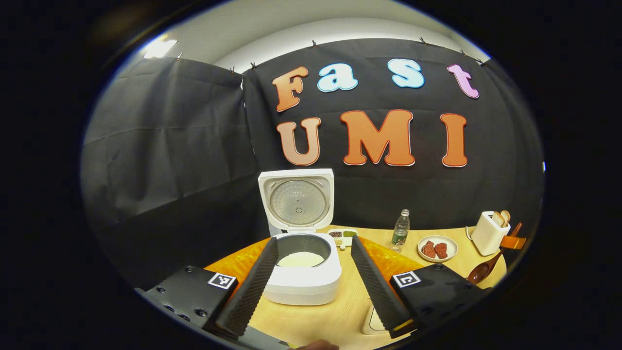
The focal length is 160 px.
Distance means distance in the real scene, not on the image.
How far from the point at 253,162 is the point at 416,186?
1047mm

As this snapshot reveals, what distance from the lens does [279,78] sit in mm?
884

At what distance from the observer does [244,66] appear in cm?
96.7

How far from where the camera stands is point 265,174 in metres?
0.47

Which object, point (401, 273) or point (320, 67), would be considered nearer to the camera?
point (401, 273)

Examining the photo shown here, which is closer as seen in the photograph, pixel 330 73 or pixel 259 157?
pixel 330 73

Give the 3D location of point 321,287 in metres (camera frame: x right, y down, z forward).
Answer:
(0.022, 0.242, 0.225)

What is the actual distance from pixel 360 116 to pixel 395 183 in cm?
41.9

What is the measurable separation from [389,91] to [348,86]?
0.23m

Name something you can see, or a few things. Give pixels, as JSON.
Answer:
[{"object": "rice cooker", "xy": [303, 277]}]

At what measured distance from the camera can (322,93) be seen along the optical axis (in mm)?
773

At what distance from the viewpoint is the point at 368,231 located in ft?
2.43

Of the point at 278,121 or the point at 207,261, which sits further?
the point at 278,121

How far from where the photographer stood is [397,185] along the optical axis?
27.17 inches

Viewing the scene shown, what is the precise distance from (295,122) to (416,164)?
0.73 m

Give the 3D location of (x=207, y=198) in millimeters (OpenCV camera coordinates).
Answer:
(-557, 140, 703)

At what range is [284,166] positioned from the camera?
1.04 meters

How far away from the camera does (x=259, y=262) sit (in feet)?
0.30
